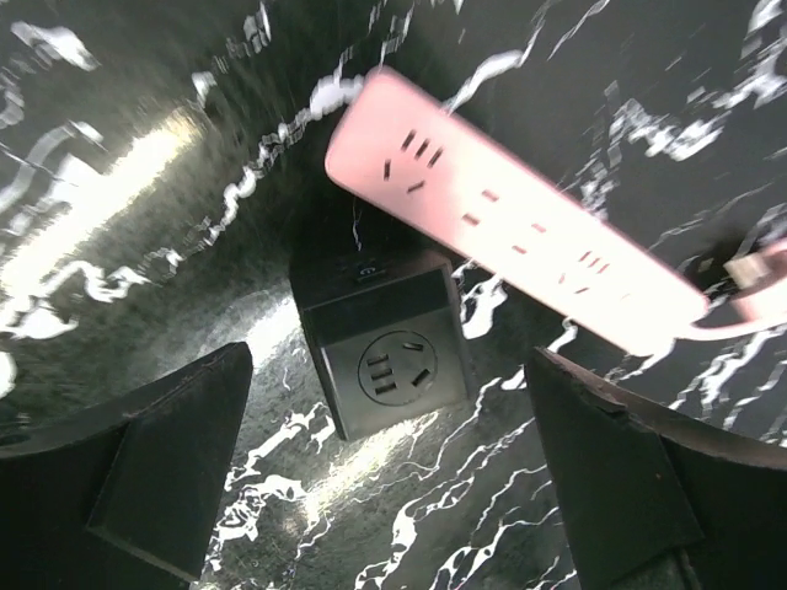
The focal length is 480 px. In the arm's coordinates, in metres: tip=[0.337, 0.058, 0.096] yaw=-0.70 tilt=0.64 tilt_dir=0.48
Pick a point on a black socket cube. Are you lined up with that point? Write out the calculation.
Black socket cube: pixel (387, 364)
Where the gripper would land, going straight down: (371, 336)
Gap right in the image ≈ 0.006 m
Gap up in the image ≈ -0.012 m
Image right, in the arm's axes = (cos(yaw), sin(yaw)) = (cos(-0.70), sin(-0.70)) = (0.765, -0.644)
Image up, in the arm's axes = (-sin(yaw), cos(yaw)) = (0.644, 0.765)
Move = gap right × image right + gap up × image up = 0.006 × (0.765, -0.644) + (-0.012) × (0.644, 0.765) = (-0.003, -0.013) m
Target = tip + move = (0.337, 0.058) + (-0.003, -0.013) = (0.334, 0.045) m
Length of the move = √((-0.003)² + (-0.013)²) = 0.013 m
Lined up (within 0.02 m)? 0.013 < 0.02, so yes
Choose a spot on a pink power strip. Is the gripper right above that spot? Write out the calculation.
Pink power strip: pixel (518, 229)
Where the gripper would land, going straight down: (371, 336)
Gap right in the image ≈ 0.072 m
Gap up in the image ≈ 0.033 m
Image right, in the arm's axes = (cos(yaw), sin(yaw)) = (cos(-0.70), sin(-0.70)) = (0.765, -0.644)
Image up, in the arm's axes = (-sin(yaw), cos(yaw)) = (0.644, 0.765)
Move = gap right × image right + gap up × image up = 0.072 × (0.765, -0.644) + 0.033 × (0.644, 0.765) = (0.076, -0.021) m
Target = tip + move = (0.337, 0.058) + (0.076, -0.021) = (0.413, 0.037) m
Length of the move = √(0.076² + (-0.021)²) = 0.079 m
Lined up (within 0.02 m)? 0.079 ≥ 0.02, so no
